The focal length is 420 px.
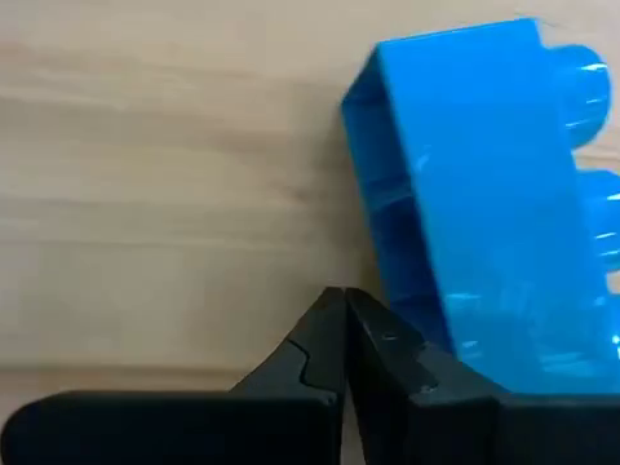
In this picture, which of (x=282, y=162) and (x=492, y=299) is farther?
(x=282, y=162)

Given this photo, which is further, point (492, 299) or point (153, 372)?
point (153, 372)

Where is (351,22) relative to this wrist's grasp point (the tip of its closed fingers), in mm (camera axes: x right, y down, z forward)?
(2, -79, 8)

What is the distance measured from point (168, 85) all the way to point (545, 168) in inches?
3.56

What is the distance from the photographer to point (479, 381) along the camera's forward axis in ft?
0.20

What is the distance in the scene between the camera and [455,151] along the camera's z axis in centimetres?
7.9

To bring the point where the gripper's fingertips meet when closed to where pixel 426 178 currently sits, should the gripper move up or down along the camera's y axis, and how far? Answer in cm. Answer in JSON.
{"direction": "up", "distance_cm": 3.0}

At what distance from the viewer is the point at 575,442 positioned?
0.116ft

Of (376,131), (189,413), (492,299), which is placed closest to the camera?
(189,413)

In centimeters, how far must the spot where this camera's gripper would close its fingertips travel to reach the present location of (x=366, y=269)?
1.2

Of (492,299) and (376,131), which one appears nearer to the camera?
(492,299)

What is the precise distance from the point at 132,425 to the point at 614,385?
86 millimetres

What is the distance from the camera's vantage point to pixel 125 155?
0.10m

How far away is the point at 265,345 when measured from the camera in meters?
0.11

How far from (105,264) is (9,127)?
4.0 centimetres

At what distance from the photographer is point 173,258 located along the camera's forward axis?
104 mm

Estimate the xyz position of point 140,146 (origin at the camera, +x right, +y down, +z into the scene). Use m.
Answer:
(-0.043, -0.022, 0.105)

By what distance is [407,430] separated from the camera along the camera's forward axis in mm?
60

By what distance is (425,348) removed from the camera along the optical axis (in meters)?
0.07

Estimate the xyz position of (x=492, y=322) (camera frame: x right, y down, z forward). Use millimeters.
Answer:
(34, 17, 78)

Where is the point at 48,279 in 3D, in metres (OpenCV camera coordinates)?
(-0.063, 0.011, 0.099)

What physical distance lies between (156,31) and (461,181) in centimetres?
8.6

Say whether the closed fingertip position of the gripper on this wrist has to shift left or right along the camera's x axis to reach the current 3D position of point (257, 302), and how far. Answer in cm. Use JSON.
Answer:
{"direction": "left", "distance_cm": 2.4}

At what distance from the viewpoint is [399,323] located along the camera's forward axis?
8.2 cm

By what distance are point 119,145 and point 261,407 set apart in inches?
3.56

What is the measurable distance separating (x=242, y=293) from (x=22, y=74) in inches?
3.00

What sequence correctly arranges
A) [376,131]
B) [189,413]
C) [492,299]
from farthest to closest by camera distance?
[376,131]
[492,299]
[189,413]
